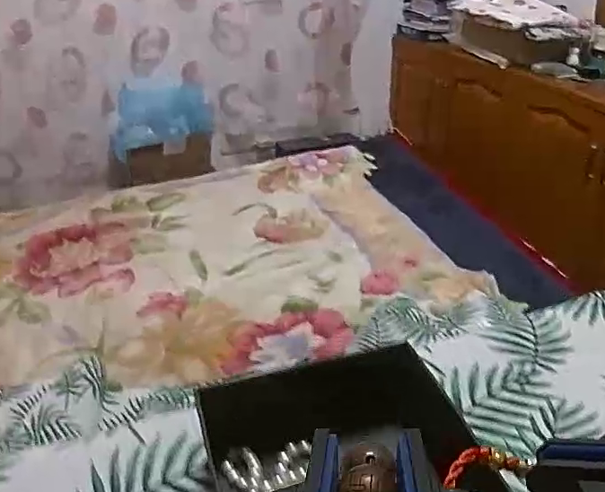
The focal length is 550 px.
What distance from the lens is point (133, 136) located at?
74.79 inches

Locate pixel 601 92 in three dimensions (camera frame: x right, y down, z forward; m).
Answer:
(0.872, -0.482, 1.434)

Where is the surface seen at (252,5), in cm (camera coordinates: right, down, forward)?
(-20.4, -90.7, 194.7)

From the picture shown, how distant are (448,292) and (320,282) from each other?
227 mm

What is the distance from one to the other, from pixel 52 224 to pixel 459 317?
93.5cm

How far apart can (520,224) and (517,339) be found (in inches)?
57.77

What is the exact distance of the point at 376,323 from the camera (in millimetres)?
769

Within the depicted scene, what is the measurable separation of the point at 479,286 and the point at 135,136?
140.0 centimetres

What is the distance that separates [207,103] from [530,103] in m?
1.166

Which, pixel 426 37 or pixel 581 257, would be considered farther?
pixel 426 37

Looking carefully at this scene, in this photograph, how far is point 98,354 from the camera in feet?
2.679

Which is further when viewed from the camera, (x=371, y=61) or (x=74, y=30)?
(x=371, y=61)

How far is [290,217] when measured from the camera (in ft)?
4.002

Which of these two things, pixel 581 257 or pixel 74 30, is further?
pixel 74 30

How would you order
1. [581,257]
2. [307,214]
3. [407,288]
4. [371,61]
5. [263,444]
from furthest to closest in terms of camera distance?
[371,61], [581,257], [307,214], [407,288], [263,444]

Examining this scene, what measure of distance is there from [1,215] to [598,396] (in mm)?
1342

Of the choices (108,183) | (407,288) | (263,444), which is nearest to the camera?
(263,444)

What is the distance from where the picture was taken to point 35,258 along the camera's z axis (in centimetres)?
110.0

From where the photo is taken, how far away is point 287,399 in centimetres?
30.6

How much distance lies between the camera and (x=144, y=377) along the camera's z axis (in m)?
0.766

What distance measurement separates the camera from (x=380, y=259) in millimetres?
1056

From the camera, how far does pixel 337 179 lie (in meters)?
1.390

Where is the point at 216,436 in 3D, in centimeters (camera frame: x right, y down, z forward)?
(-5.1, 10.7, 30.1)
